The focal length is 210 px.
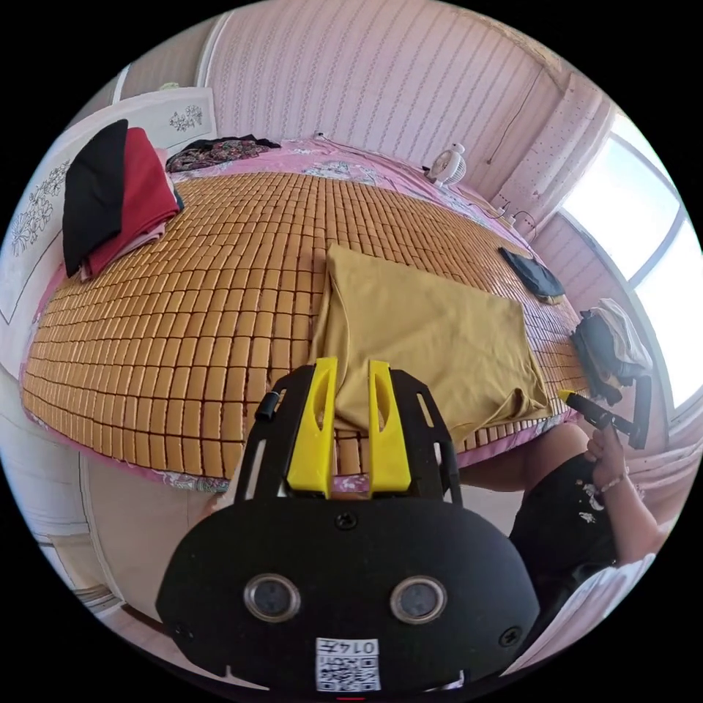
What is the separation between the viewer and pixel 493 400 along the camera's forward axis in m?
0.308

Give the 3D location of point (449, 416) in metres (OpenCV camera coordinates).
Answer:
(0.142, 0.084, 0.275)

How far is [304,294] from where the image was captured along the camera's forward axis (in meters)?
0.312

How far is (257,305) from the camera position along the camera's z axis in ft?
0.925

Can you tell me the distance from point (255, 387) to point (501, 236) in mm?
1355

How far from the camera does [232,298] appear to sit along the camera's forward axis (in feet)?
0.907

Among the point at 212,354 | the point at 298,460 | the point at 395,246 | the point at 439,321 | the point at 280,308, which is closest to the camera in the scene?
the point at 298,460

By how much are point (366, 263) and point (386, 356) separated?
20.0 cm

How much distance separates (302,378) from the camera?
0.102 m

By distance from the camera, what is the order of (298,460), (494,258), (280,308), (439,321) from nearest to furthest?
(298,460) < (280,308) < (439,321) < (494,258)

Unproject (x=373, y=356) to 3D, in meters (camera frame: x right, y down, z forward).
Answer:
(0.028, -0.004, 0.288)

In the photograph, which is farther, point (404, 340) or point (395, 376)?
point (404, 340)

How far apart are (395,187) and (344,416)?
981 millimetres

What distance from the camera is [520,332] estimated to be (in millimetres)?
415

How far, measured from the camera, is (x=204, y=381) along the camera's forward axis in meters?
0.216

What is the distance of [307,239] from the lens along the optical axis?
38.6cm

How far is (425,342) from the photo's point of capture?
0.326 metres

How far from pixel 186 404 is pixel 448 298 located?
492 mm

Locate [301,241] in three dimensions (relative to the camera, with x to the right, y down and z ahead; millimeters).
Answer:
(-108, -244, 381)

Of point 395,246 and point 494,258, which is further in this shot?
point 494,258

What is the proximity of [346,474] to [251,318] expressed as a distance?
0.242 meters

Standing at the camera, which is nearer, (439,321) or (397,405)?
(397,405)

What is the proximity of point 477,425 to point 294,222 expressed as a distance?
1.764 ft
